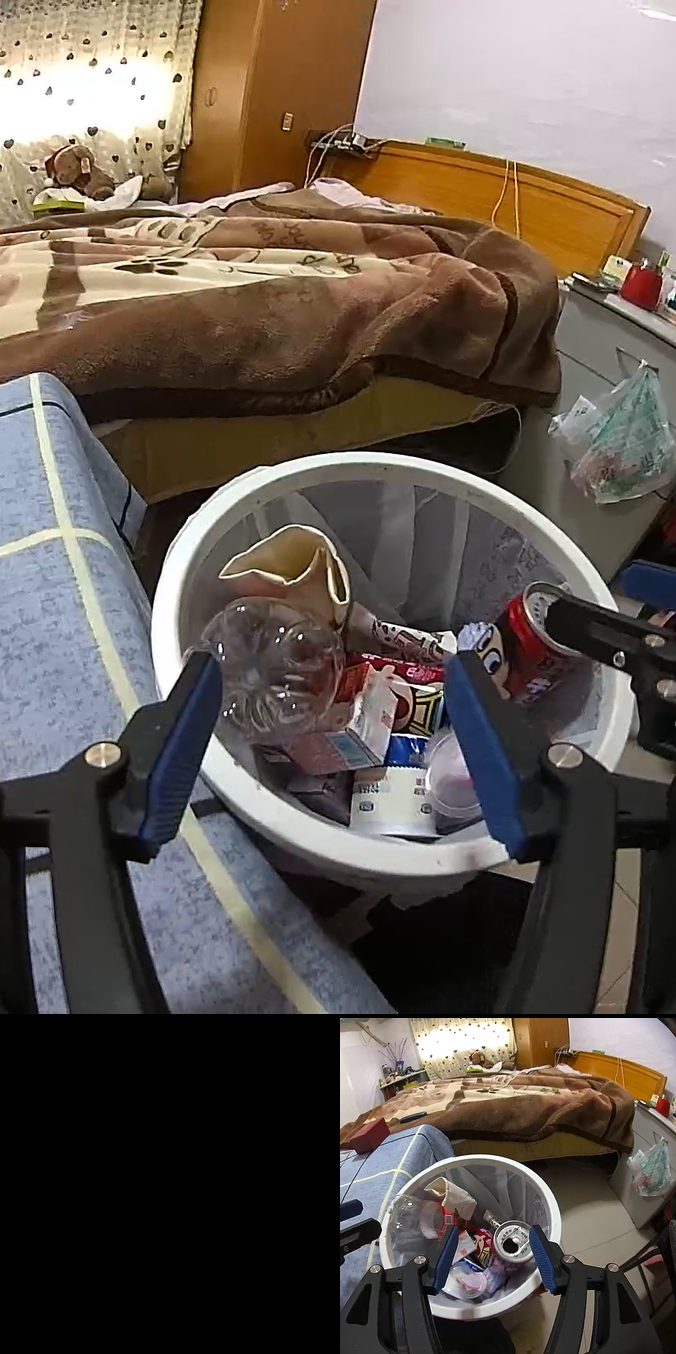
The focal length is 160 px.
What's the distance between the cream paper bag at [454, 1196] and the red cartoon can at [482, 1242]?
A. 87 mm
B. 213 mm
C. 136 mm
D. 331 mm
Answer: A
Could you tell me how far apart point [396, 1186] and point [608, 1155] really are?
A. 1499 mm
B. 3243 mm
C. 1019 mm
D. 2204 mm
Answer: C
I'd like the distance from the camera to the red cartoon can at [482, 1242].
A. 134 mm
B. 242 mm
Answer: B
At what distance from the camera does point [532, 1140] appear?
A. 2584 mm
B. 596 mm
C. 286 mm
D. 1241 mm
Answer: B
How far away does the cream paper bag at [454, 1196] sit from the point where this was shot?
A. 57 mm
B. 429 mm
C. 111 mm
D. 219 mm
Answer: D
